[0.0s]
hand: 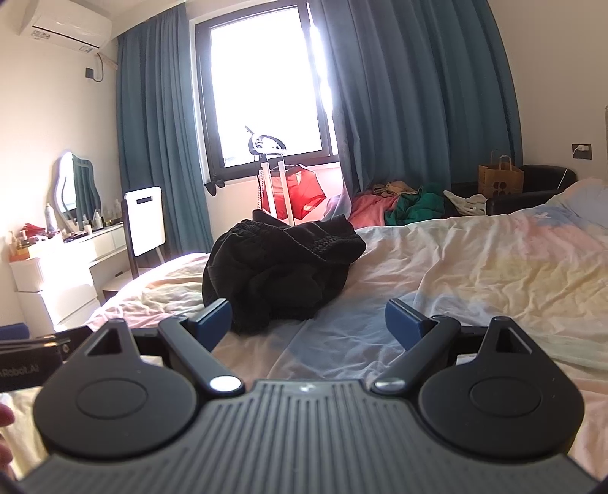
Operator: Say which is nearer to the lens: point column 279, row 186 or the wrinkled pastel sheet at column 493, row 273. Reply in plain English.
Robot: The wrinkled pastel sheet at column 493, row 273 is the nearer one.
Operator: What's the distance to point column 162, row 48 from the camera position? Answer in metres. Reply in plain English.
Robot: I'd say 1.68 m.
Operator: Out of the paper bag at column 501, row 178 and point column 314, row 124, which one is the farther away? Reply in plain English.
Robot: Point column 314, row 124 lies farther out.
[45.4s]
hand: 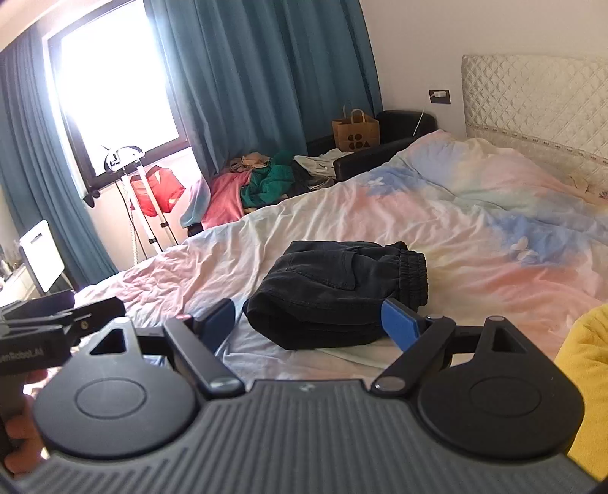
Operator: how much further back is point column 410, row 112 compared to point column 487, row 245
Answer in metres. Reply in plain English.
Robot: 1.10 m, approximately.
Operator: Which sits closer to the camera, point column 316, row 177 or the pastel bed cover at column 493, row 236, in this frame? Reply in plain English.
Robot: The pastel bed cover at column 493, row 236.
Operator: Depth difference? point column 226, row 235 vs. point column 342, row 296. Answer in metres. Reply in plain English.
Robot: Around 0.42 m deeper.
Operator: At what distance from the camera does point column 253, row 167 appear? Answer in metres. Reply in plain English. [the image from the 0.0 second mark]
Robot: Around 2.00 m.
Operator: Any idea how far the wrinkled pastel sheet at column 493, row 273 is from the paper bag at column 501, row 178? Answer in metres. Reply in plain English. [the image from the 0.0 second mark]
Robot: Around 1.35 m.
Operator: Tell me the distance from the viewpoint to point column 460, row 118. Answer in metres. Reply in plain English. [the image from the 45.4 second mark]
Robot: That's 1.35 m.
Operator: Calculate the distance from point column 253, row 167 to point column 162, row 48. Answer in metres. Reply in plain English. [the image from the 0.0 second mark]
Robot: It comes to 1.31 m.
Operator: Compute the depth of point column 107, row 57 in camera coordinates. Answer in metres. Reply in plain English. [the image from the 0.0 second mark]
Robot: About 1.59 m from the camera.
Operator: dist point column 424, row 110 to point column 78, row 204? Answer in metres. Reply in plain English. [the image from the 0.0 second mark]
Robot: That's roughly 2.46 m.
